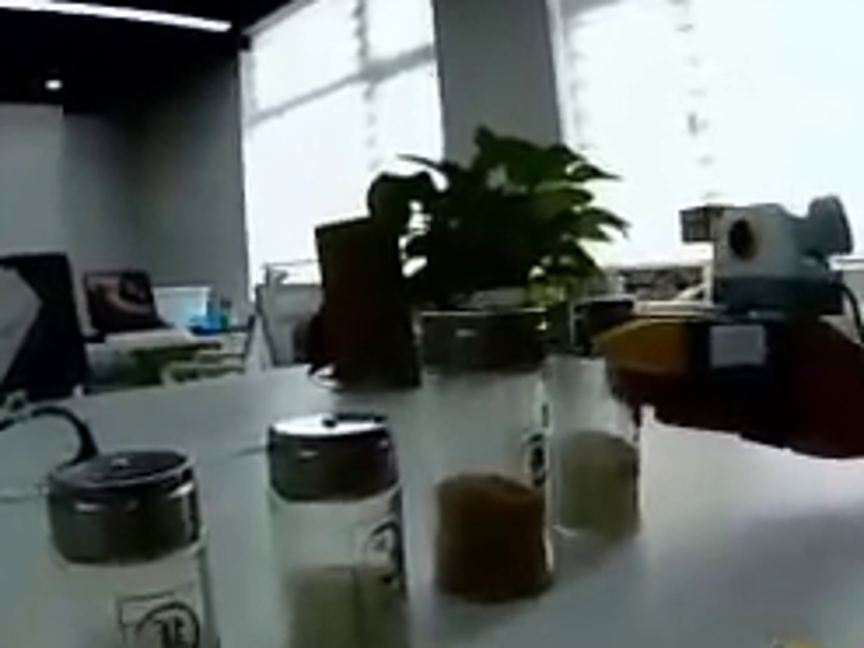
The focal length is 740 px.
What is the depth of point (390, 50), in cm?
346.9
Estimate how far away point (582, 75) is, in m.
2.668
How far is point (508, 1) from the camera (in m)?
2.831
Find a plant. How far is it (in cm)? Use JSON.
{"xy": [508, 218], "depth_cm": 100.4}
